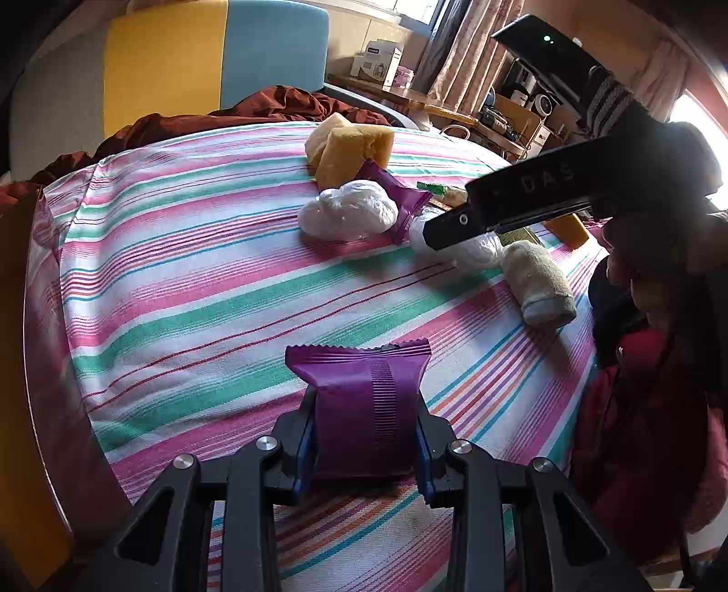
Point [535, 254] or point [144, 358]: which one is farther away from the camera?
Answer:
point [535, 254]
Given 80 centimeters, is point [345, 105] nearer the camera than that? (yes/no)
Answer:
Yes.
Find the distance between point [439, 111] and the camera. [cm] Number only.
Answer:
82.6
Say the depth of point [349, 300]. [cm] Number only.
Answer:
16.3
